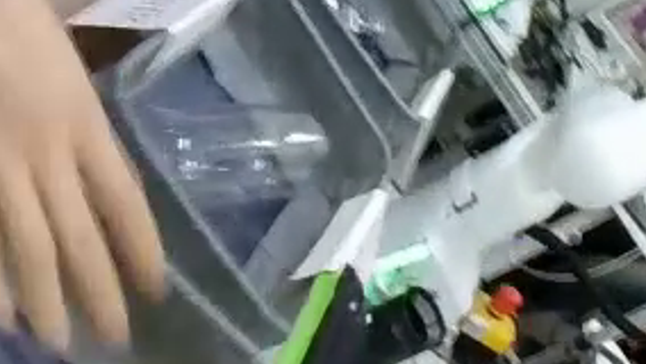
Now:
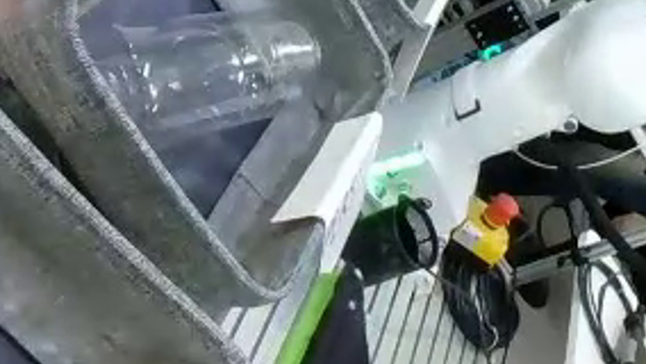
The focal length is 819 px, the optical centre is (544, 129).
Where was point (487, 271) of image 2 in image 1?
[496, 361]
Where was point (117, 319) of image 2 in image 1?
[162, 342]
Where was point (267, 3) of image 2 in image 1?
[279, 100]
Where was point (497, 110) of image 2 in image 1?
[491, 201]
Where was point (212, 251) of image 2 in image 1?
[242, 287]
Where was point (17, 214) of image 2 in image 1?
hidden
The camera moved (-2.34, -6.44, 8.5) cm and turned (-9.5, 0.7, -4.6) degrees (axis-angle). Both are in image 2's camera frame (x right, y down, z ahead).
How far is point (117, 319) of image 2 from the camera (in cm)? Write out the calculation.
Match in image 1: (162, 342)
Lens distortion: too large to triangulate
Estimated depth ≈ 38.2 cm
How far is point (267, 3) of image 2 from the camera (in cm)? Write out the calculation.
Match in image 1: (279, 100)
Lens distortion: too large to triangulate
Estimated depth ≈ 64.6 cm
